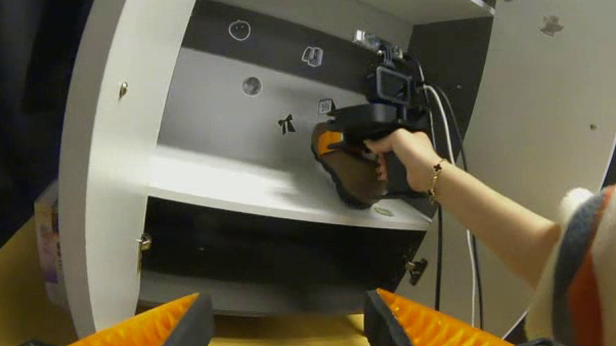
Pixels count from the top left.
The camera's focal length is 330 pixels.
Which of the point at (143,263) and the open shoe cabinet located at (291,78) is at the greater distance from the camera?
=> the open shoe cabinet located at (291,78)
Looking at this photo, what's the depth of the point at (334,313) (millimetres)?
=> 507 millimetres
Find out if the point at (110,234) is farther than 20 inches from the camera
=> no
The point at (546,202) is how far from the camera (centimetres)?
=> 33.8 centimetres
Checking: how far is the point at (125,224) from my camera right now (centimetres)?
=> 24.5 centimetres
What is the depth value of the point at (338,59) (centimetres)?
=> 65.4 centimetres
